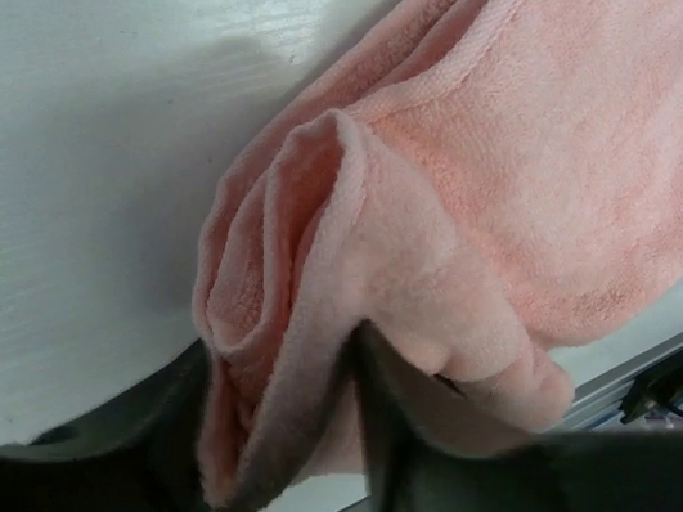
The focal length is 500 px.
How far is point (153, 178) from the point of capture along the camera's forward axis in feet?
0.40

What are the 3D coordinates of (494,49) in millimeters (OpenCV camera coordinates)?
(38, -52, 125)

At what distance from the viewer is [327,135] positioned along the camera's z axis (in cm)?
11.6

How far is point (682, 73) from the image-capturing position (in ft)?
0.55

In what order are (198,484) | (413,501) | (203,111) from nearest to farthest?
(413,501) < (198,484) < (203,111)

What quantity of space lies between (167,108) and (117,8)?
23 millimetres

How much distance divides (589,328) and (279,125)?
174 millimetres

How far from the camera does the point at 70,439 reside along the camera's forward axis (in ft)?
0.22

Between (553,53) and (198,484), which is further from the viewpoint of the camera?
(553,53)

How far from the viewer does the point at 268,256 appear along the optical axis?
119 mm

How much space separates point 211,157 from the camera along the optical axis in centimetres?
12.5

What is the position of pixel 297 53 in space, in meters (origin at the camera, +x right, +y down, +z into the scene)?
(-0.011, -0.049, 0.119)

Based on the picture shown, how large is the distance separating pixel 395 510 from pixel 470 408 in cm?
2.2

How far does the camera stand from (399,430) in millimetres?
76

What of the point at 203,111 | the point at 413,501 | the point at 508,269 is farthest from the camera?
the point at 508,269

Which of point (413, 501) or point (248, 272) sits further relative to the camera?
point (248, 272)

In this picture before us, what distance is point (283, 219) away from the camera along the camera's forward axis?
11.8 cm

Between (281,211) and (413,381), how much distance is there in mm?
49

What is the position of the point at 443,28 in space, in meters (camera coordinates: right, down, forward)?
(0.025, -0.056, 0.123)

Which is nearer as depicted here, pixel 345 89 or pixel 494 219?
pixel 345 89

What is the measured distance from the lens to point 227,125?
0.12m

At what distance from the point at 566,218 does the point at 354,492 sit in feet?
0.68

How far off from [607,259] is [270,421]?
164 mm
